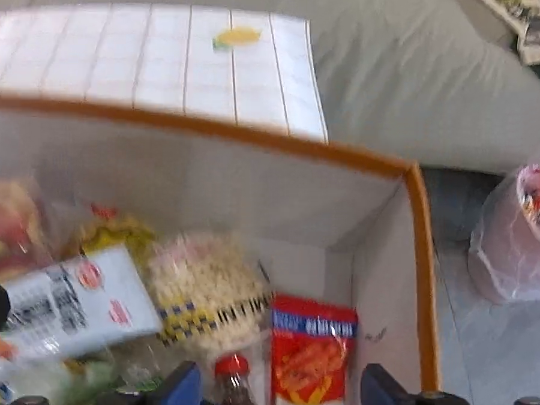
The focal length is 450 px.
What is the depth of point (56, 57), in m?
0.391
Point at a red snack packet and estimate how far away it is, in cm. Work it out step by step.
Position in the image: (310, 390)
Opposite edges: (270, 387), (346, 392)
Apparent size = sqrt((346 - 270)^2 + (392 - 387)^2) = 76 px
Real size ≈ 4.9 cm
Distance from the camera = focal length * real size / apparent size = 450 * 4.9 / 76 = 29.0 cm
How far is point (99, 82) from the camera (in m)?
0.384
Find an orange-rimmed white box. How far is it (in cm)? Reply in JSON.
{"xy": [193, 125], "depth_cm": 23.9}
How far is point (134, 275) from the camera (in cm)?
23.2
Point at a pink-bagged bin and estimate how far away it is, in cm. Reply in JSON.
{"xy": [537, 234], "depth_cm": 66.0}
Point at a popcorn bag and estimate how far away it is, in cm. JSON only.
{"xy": [207, 281], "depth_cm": 27.4}
